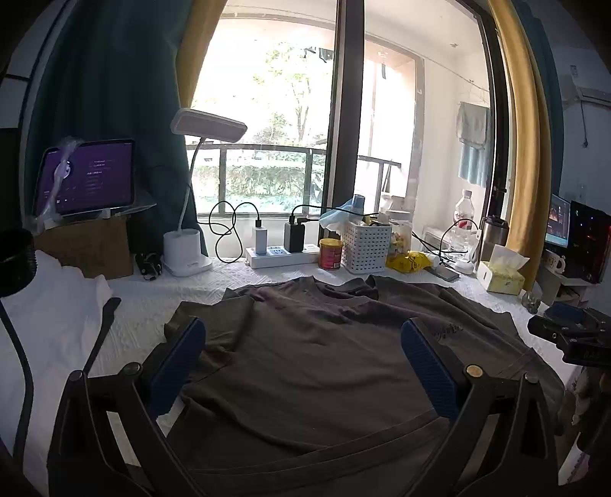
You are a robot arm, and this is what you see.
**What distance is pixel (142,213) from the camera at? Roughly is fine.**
44 centimeters.

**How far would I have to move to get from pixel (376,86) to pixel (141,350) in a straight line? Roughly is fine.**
301 centimeters.

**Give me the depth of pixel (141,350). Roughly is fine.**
23 centimeters.

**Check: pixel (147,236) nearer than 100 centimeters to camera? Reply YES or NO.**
YES.

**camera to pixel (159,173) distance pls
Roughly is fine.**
41 centimeters.

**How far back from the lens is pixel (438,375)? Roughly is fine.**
7 centimeters.

